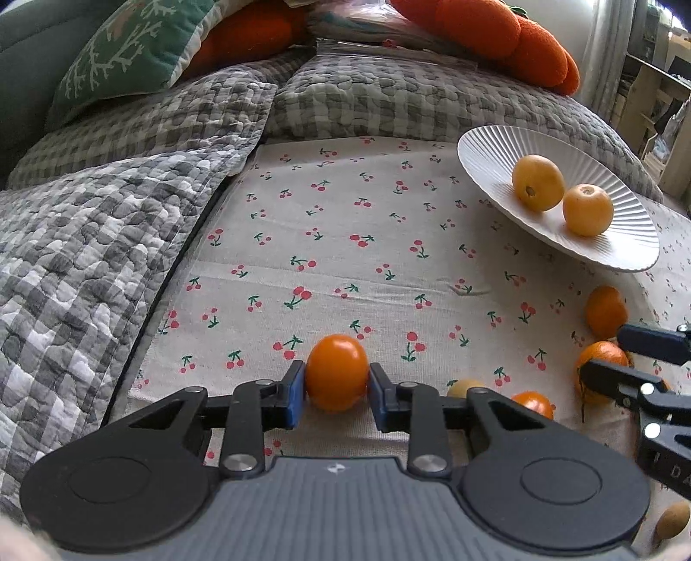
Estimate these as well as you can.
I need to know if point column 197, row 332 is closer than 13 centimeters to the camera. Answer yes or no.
no
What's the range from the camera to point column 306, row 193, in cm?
around 26.7 centimeters
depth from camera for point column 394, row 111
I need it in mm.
around 306 millimeters
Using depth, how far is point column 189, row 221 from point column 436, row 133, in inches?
around 10.8 inches
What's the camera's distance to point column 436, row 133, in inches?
around 12.5 inches
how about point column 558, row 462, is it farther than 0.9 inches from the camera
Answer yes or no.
yes
